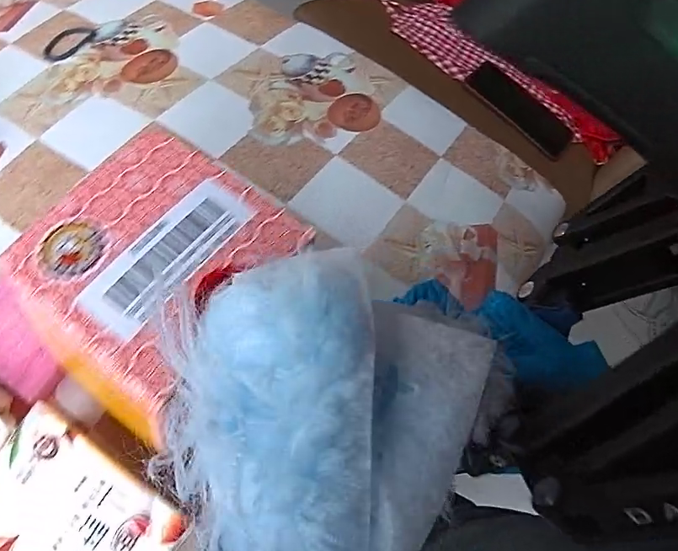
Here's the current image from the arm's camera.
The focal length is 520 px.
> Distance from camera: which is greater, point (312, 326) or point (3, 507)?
point (3, 507)
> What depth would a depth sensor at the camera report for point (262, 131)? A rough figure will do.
15 inches
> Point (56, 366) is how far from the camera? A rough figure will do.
10 inches
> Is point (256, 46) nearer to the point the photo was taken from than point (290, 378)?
no
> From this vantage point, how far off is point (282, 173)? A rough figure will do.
15 inches
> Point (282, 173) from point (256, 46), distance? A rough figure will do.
6 inches
